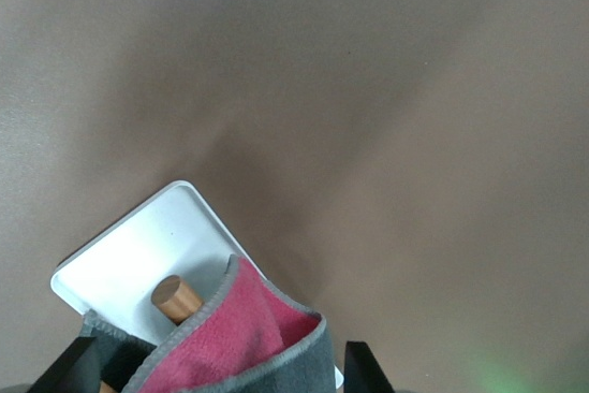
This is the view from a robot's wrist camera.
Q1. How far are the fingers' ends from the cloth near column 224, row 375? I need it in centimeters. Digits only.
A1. 0.5

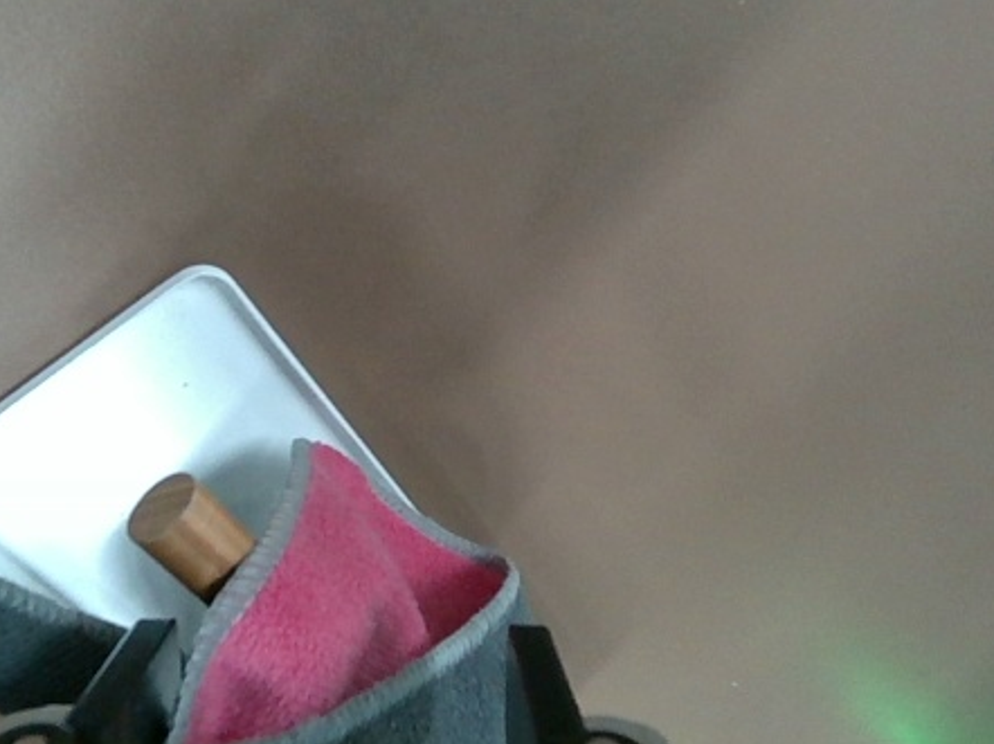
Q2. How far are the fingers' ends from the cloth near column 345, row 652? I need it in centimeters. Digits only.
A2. 0.8

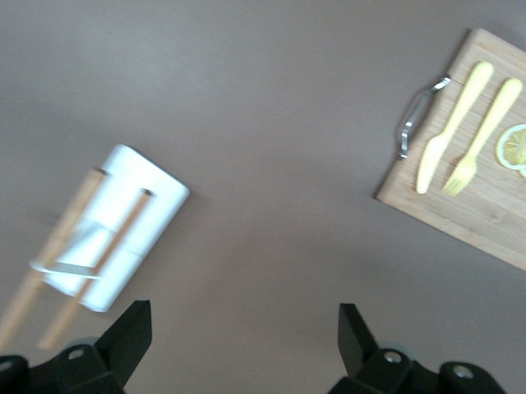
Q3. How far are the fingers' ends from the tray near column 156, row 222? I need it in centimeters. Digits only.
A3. 31.0

